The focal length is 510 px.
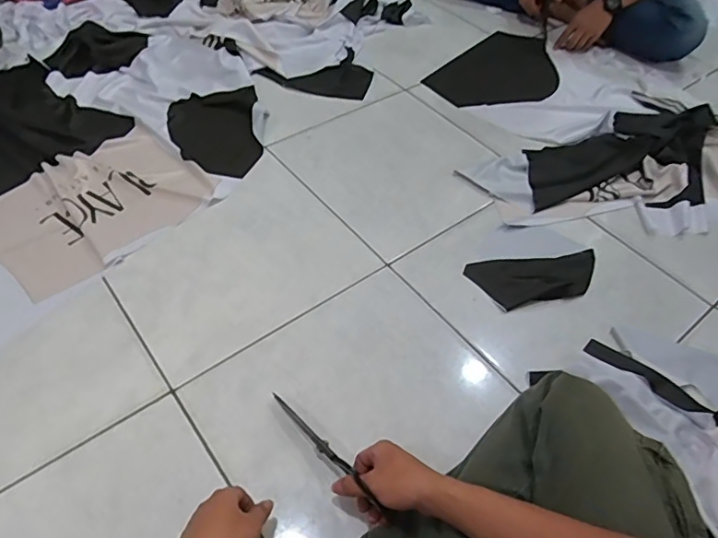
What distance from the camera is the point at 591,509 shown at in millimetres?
547

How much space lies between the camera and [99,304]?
31.30 inches

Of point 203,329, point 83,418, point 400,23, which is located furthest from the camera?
point 400,23

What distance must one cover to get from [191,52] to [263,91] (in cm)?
20.7

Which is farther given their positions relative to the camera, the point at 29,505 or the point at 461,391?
the point at 461,391

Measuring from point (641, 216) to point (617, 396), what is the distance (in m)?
0.442

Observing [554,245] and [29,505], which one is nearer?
[29,505]

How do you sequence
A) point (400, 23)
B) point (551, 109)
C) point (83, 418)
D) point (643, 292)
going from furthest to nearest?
1. point (400, 23)
2. point (551, 109)
3. point (643, 292)
4. point (83, 418)

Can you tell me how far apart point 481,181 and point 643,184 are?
13.15 inches

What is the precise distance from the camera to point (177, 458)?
26.08 inches

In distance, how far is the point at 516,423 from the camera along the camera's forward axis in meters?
0.602

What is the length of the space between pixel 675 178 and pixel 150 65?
3.863 ft

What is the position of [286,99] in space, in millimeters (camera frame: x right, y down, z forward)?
(-168, -390, 1183)

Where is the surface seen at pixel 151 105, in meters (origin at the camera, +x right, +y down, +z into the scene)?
(-0.455, -0.359, 1.126)

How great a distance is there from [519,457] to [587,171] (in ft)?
2.297

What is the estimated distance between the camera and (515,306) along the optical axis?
2.782ft

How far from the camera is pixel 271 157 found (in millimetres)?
1046

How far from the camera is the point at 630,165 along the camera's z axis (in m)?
1.061

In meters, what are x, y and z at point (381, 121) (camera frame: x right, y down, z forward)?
(0.048, -0.324, 1.124)

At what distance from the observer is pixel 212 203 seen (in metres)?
0.946

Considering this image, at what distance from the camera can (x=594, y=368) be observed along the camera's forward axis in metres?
0.761

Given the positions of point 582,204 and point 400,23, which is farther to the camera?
point 400,23

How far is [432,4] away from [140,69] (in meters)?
0.879
